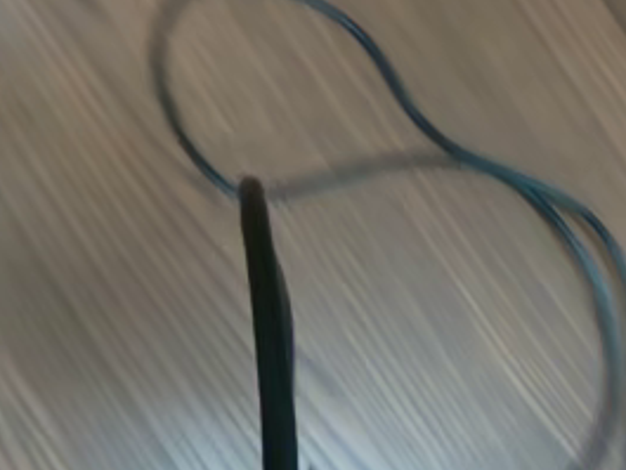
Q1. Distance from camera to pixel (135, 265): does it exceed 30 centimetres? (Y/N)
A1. Y

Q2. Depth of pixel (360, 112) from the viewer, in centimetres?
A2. Somewhere near 40.5 centimetres.

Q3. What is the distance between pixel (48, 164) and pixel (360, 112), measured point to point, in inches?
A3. About 6.3 inches.

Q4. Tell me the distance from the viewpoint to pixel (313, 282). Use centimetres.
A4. It's roughly 38.2 centimetres from the lens.

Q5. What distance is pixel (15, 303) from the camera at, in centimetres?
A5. About 34.8 centimetres from the camera.

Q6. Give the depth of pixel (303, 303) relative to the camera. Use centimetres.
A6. The camera is 37.9 centimetres from pixel (303, 303).

